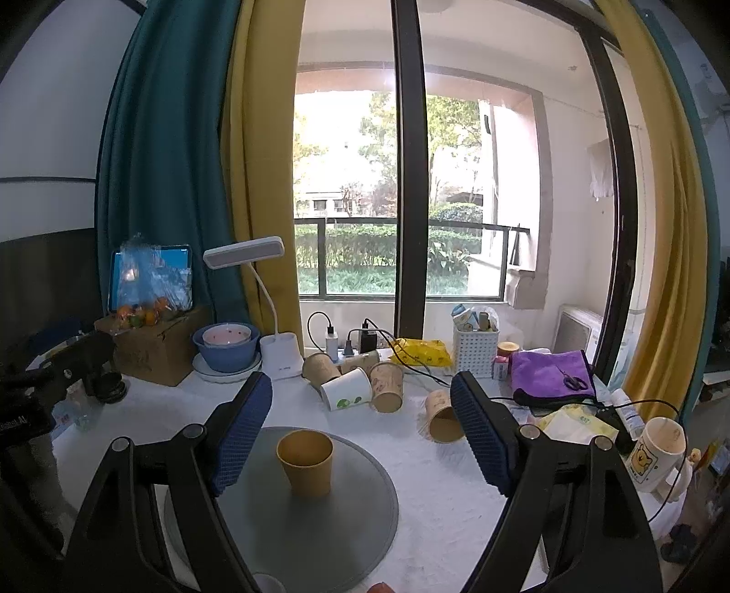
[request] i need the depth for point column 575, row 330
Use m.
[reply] approx. 1.746 meters
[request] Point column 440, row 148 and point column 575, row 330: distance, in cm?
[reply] approx. 181.6 centimeters
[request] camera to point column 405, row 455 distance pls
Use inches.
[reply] approx. 15.0 inches
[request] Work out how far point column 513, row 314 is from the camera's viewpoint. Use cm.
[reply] approx. 209.8 centimeters
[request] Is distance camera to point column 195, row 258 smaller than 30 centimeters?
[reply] no
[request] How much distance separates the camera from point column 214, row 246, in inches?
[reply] approx. 23.1 inches
